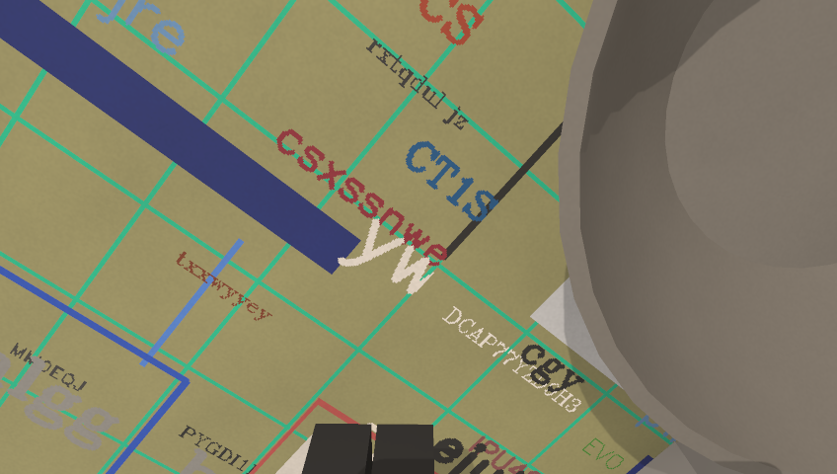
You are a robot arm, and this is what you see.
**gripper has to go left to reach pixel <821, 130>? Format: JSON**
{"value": false}

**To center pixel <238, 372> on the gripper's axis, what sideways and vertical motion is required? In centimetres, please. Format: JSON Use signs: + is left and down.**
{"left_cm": 3.3, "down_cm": -0.4}

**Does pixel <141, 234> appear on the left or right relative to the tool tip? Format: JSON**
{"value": "left"}

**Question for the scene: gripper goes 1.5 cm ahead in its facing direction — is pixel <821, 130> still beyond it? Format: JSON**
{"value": true}

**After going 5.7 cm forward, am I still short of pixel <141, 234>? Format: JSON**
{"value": false}

